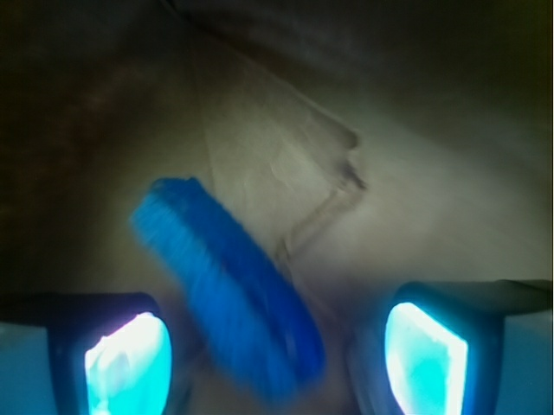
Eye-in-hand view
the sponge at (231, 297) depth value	7.4 centimetres
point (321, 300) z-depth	10.0 centimetres
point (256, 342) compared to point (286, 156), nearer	point (256, 342)
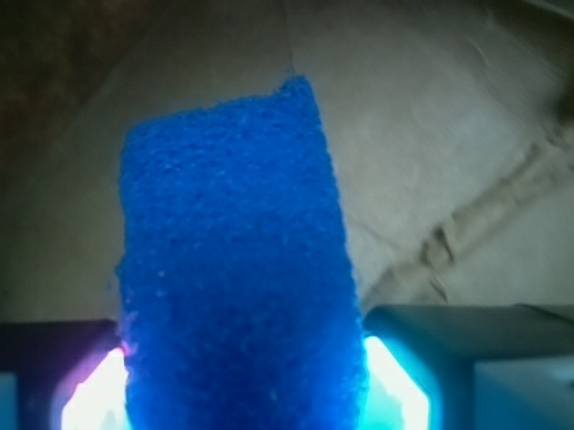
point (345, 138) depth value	9.4 centimetres
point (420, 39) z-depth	9.7 centimetres
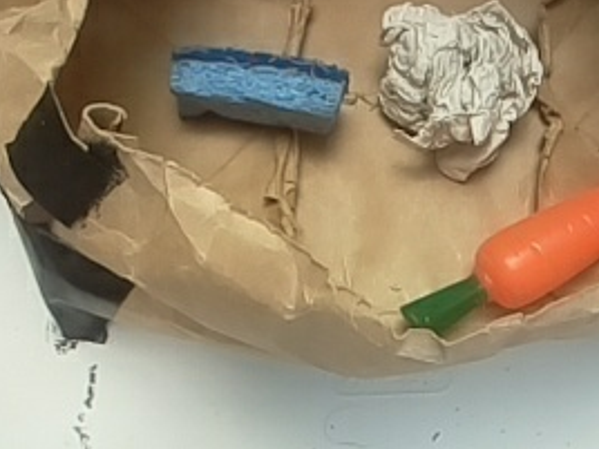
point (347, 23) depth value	32.4 centimetres
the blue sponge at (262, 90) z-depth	28.6 centimetres
